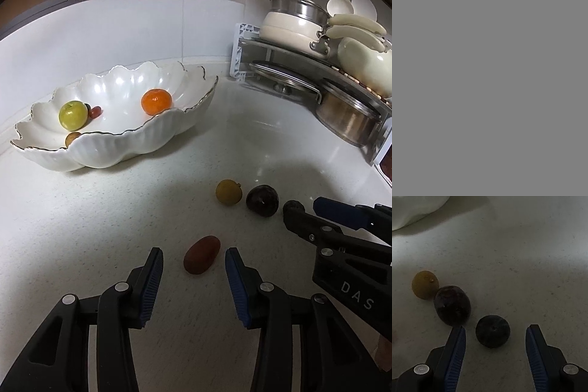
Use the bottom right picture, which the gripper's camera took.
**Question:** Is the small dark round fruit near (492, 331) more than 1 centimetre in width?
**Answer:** Yes

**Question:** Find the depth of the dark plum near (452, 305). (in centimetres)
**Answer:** Approximately 13.3 centimetres

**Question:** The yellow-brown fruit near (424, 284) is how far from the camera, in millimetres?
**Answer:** Approximately 150 millimetres

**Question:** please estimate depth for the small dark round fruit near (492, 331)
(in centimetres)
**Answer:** Approximately 12.8 centimetres

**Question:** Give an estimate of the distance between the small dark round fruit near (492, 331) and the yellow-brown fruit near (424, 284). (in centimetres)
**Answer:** Approximately 6.3 centimetres

